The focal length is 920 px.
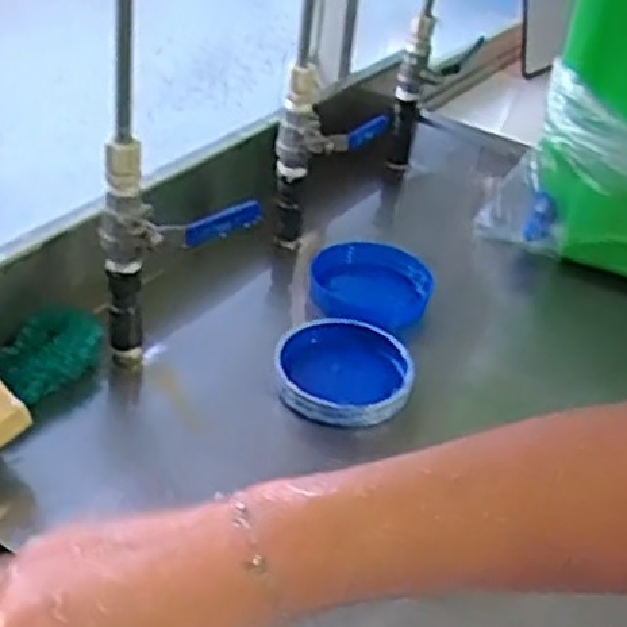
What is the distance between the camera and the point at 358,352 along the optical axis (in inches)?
33.22

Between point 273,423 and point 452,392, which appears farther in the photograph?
point 452,392

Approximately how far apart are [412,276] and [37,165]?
1.265ft

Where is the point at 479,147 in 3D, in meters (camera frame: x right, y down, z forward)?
(0.235, -0.235, 1.283)

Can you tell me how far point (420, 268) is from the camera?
948 mm

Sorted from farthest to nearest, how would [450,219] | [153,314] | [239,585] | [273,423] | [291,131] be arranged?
[450,219] → [153,314] → [291,131] → [273,423] → [239,585]

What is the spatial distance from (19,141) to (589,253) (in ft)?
1.967

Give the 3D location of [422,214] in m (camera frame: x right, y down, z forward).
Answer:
(0.138, -0.126, 1.152)

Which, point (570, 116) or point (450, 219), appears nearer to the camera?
point (570, 116)

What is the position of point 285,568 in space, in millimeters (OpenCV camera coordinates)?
(-9, 85, 312)

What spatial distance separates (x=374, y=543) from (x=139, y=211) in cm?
46.6

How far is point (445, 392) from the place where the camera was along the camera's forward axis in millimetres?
939

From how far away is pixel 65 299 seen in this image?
2.697ft

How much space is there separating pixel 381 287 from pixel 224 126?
290 mm

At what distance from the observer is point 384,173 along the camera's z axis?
1.161 meters

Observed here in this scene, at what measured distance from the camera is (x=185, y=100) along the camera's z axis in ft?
3.311

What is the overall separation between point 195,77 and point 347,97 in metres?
0.373

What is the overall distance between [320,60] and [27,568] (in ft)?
3.281

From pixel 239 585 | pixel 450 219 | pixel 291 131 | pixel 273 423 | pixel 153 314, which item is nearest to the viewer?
pixel 239 585

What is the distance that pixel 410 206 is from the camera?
3.830ft

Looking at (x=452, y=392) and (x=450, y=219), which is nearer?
(x=452, y=392)

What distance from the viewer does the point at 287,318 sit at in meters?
1.043

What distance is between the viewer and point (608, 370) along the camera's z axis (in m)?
0.969
